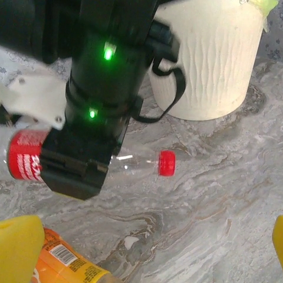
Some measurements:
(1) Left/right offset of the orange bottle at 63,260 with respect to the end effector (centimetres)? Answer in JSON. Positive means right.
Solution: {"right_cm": -11.5}
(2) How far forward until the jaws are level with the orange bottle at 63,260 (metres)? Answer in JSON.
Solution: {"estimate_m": 0.124}
